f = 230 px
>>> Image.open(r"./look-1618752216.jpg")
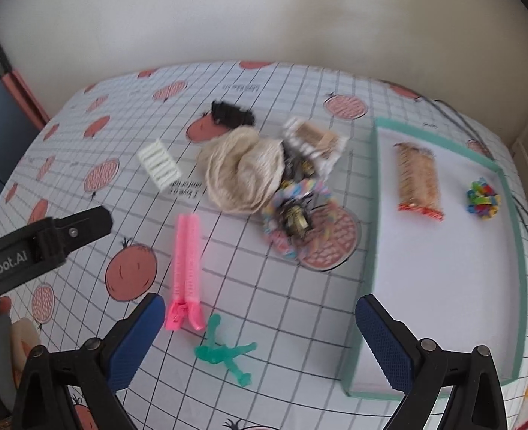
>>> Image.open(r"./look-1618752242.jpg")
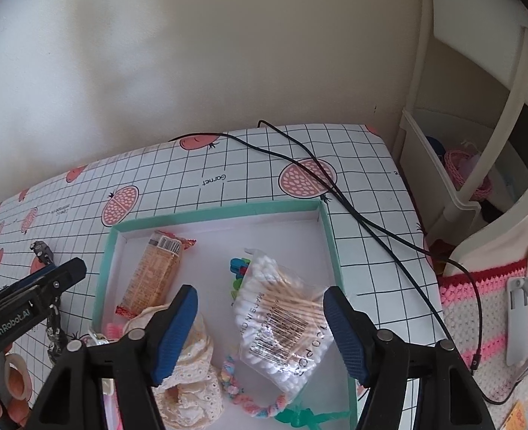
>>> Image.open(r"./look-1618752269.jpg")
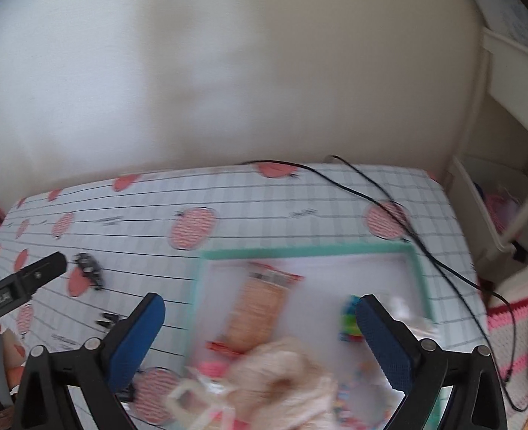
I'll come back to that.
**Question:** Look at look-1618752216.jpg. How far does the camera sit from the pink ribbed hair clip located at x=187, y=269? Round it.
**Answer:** Around 18 cm

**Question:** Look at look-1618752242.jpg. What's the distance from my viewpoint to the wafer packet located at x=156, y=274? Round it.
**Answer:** Around 19 cm

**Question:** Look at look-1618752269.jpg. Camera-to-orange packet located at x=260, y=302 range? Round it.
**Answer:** Around 19 cm

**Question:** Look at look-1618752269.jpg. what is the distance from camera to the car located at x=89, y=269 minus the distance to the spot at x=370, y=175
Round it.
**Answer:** Around -9 cm

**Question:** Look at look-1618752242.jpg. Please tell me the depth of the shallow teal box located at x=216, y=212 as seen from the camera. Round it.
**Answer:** Around 22 cm

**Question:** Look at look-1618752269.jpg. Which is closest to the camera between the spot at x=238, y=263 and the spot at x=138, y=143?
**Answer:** The spot at x=238, y=263

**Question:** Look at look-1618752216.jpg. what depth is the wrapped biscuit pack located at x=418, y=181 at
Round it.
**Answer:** Around 20 cm

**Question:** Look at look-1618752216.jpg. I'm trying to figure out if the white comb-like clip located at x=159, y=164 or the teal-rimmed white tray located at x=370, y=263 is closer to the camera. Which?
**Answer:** The teal-rimmed white tray

